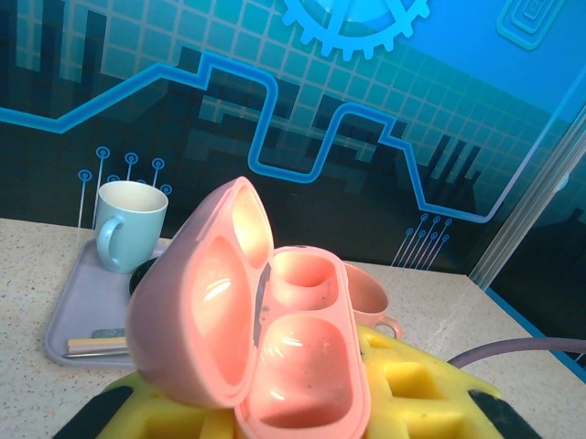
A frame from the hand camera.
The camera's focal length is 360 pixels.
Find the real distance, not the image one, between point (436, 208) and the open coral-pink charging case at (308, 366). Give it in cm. 75.6 cm
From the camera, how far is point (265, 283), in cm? 8.3 cm
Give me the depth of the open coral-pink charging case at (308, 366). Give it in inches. 2.6 in
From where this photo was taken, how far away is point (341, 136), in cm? 60.2 cm
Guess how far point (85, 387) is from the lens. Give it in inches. 12.9 in
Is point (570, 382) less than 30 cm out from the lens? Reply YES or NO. NO
